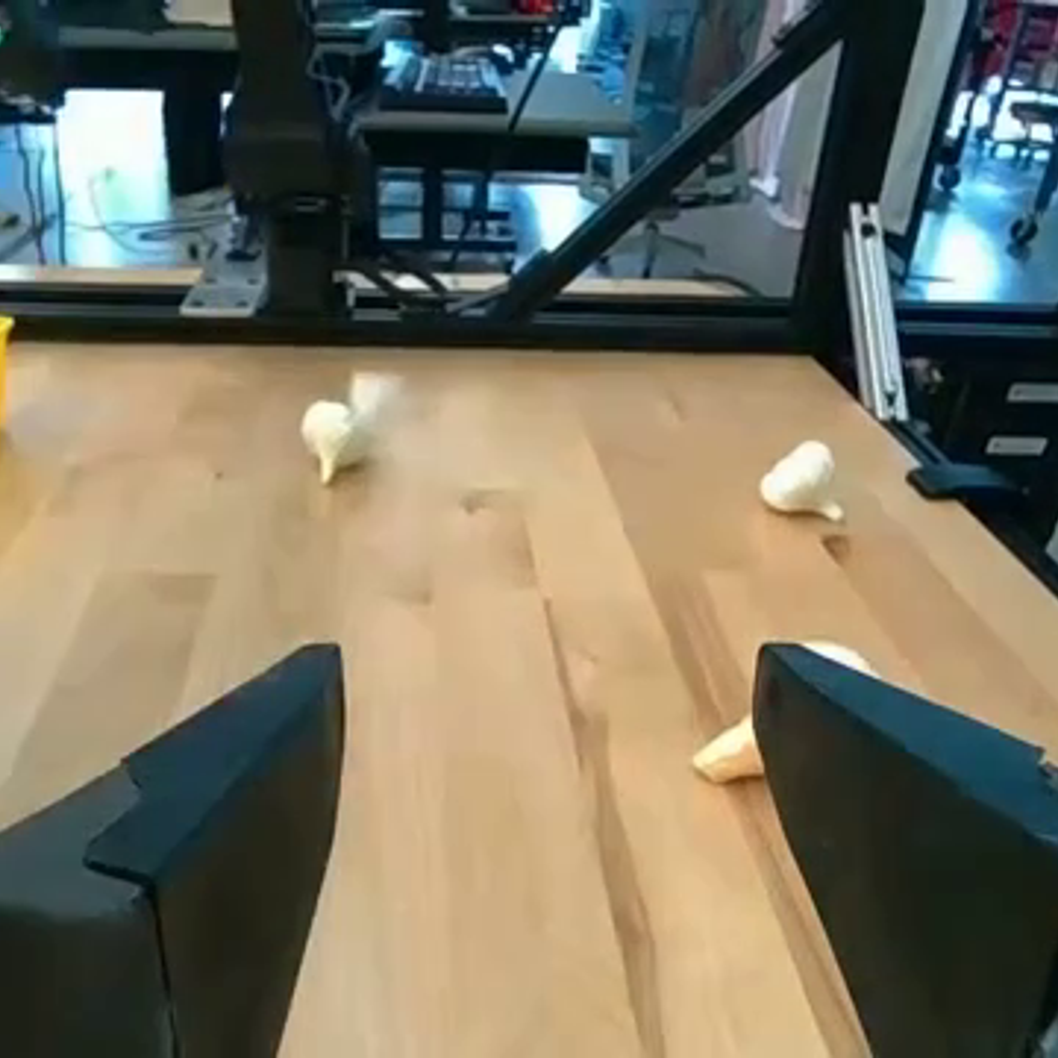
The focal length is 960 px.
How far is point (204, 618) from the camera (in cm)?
38.3
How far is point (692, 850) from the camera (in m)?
0.292
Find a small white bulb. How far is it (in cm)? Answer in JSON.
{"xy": [794, 486], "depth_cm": 47.2}
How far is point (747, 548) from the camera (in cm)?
44.9
